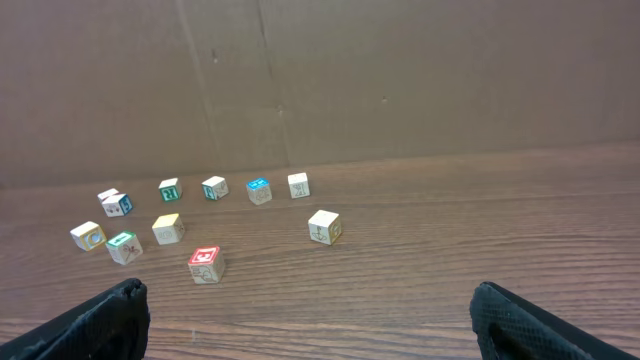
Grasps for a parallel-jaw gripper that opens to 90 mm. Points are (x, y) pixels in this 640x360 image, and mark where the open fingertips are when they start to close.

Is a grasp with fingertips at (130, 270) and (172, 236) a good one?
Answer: No

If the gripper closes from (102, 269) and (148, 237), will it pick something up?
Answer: Yes

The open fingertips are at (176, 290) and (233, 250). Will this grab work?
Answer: Yes

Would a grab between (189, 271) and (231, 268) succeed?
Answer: Yes

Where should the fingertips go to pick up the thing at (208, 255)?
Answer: [[184, 270], [237, 270]]

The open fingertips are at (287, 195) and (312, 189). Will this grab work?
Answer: Yes

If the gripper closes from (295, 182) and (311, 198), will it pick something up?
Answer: Yes

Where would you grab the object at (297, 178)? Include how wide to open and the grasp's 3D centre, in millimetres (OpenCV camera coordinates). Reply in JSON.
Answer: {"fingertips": [[285, 194], [314, 188]], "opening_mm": 50, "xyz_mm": [-28, 20, 535]}

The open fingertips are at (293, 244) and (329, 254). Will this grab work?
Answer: No

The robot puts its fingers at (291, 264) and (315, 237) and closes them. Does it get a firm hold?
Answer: No

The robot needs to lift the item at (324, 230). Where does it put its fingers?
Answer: [[296, 235], [354, 224]]

